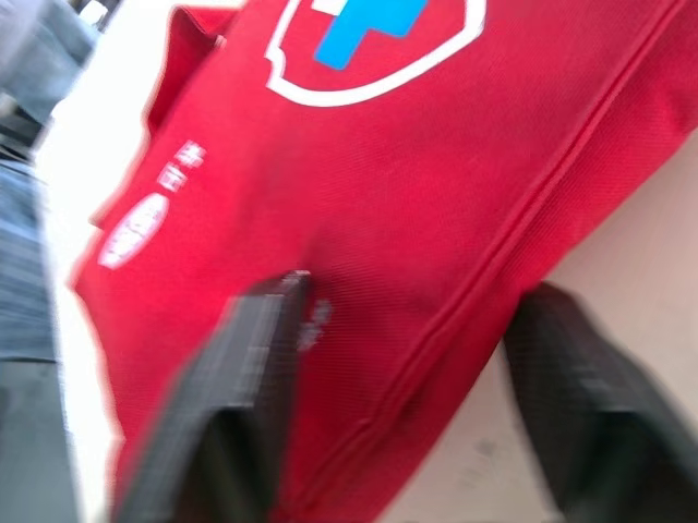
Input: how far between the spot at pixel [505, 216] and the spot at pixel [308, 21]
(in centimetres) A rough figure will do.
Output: It comes to 11 cm.
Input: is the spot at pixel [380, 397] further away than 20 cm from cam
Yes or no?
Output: No
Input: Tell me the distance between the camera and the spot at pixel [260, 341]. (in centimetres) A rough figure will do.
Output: 7 cm from the camera.
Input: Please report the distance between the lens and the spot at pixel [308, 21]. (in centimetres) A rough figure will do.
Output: 15 cm, roughly.
